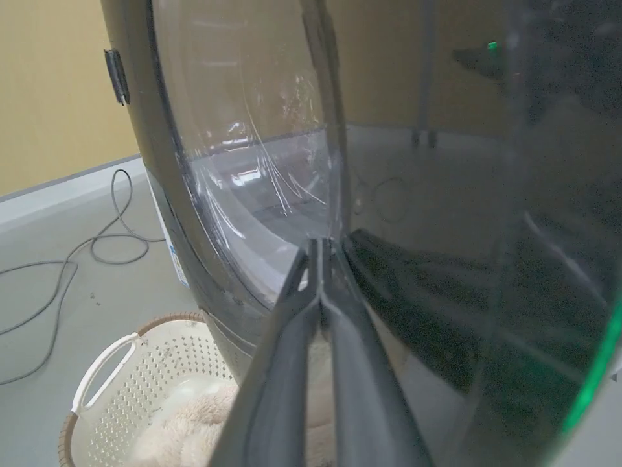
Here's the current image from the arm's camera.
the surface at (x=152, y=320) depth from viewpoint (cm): 49
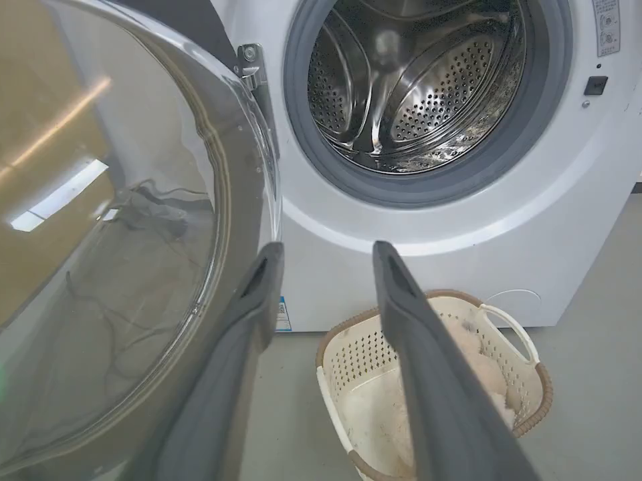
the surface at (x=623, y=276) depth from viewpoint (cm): 76
